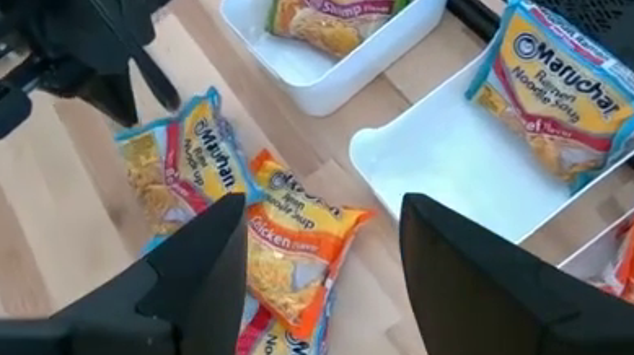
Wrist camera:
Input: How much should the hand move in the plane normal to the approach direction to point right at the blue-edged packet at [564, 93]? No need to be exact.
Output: 8 inches right / 2 inches down
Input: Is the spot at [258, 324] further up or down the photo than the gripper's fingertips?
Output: Down
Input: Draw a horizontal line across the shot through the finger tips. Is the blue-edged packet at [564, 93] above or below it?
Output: Above
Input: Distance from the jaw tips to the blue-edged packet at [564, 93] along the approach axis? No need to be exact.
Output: Approximately 11 inches
